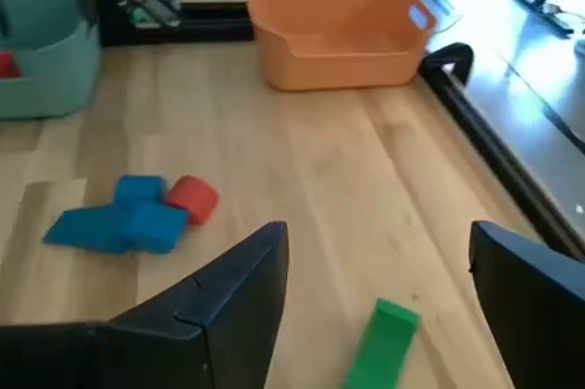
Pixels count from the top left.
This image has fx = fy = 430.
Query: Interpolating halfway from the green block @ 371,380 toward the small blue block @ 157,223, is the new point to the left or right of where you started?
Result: left
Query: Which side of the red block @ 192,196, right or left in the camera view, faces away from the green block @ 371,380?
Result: left
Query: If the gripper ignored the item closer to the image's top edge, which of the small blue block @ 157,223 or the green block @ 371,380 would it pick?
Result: the green block
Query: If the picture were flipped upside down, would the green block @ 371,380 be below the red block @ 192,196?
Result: no
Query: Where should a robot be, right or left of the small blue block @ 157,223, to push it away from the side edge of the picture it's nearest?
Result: left
